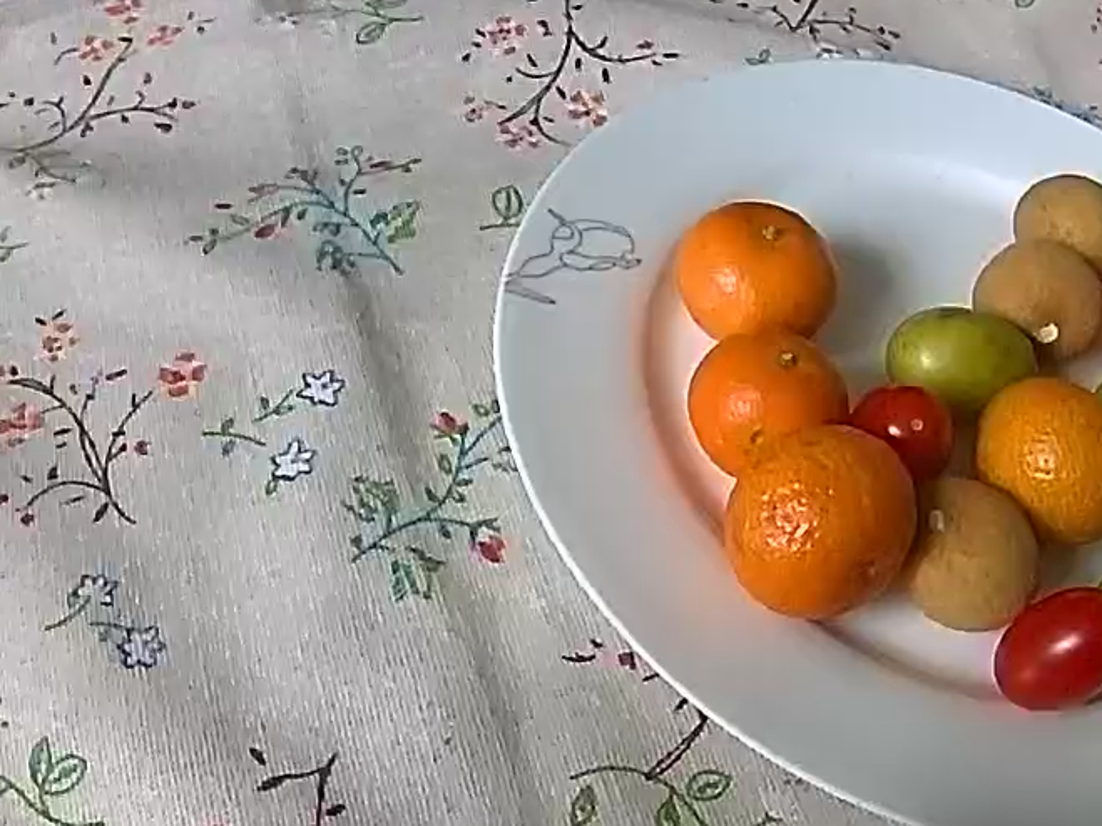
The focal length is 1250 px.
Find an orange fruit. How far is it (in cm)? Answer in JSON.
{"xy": [818, 529], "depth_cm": 19.4}
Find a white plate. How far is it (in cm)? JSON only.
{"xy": [912, 166], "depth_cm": 27.9}
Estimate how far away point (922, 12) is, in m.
0.324
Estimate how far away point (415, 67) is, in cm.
29.9
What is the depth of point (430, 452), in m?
0.244
